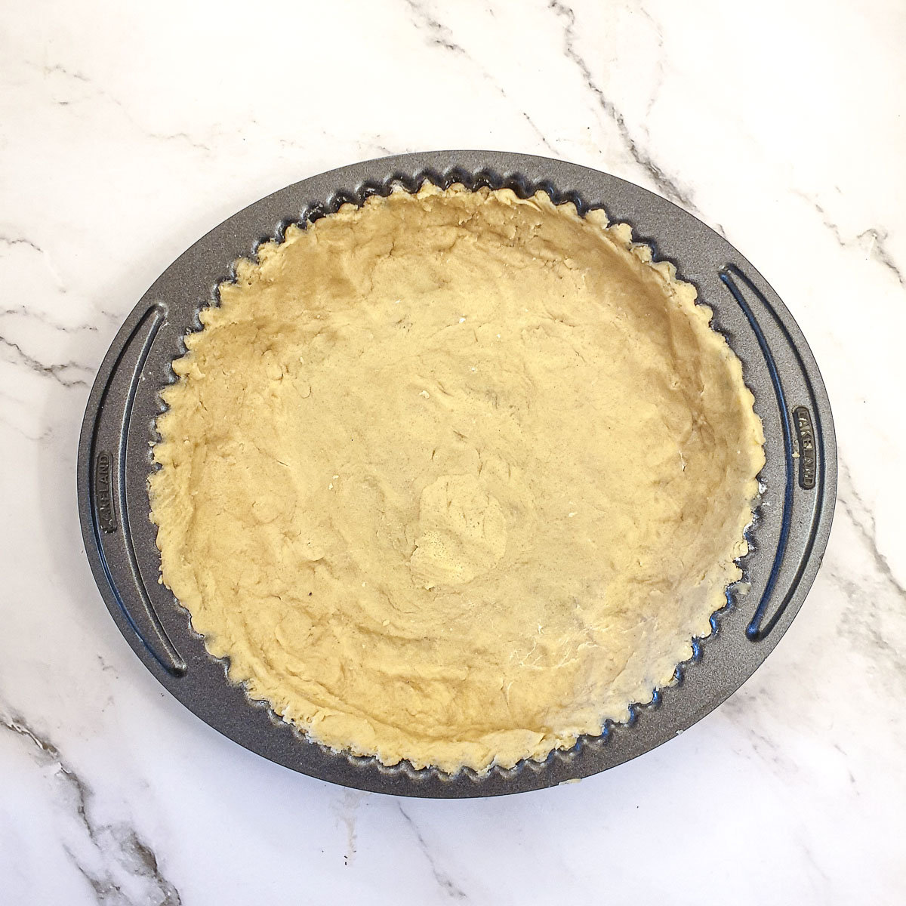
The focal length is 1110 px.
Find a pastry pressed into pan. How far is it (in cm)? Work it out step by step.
Location: (453, 477)
Edges: (158, 536), (752, 414)
Size in pixels = √((752 - 158)² + (536 - 414)²) = 606 px
Actual size ≈ 26.0 cm
Depth = focal length × actual size / size in pixels = 1110 × 26.0 / 606 = 47.6 cm
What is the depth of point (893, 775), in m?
0.499
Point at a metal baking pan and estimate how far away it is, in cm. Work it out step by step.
Location: (322, 195)
Edges: (78, 483), (833, 456)
Size in pixels = √((833 - 78)² + (483 - 456)²) = 755 px
Actual size ≈ 31.0 cm
Depth = focal length × actual size / size in pixels = 1110 × 31.0 / 755 = 45.6 cm
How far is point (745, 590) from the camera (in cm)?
45.3
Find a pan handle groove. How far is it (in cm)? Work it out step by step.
Location: (115, 488)
Edges: (123, 327), (172, 675)
Size in pixels = √((172 - 123)² + (675 - 327)²) = 351 px
Actual size ≈ 14.4 cm
Depth = focal length × actual size / size in pixels = 1110 × 14.4 / 351 = 45.5 cm
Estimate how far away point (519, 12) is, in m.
0.516
